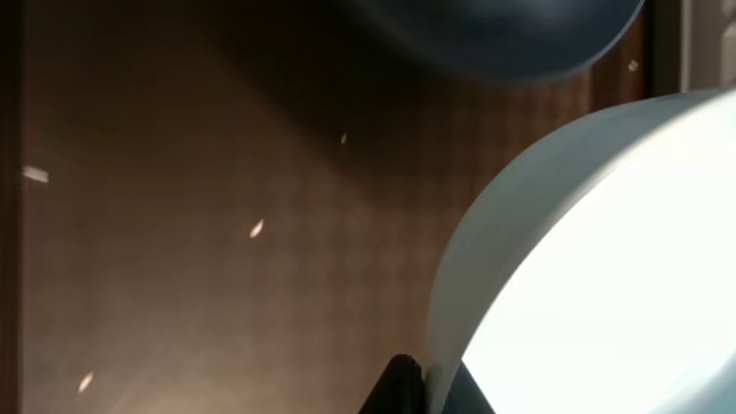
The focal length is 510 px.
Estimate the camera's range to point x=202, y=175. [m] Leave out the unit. 0.213
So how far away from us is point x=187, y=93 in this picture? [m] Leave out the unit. 0.209
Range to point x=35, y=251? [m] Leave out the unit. 0.193
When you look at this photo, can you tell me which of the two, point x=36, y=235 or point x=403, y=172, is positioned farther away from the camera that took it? point x=403, y=172
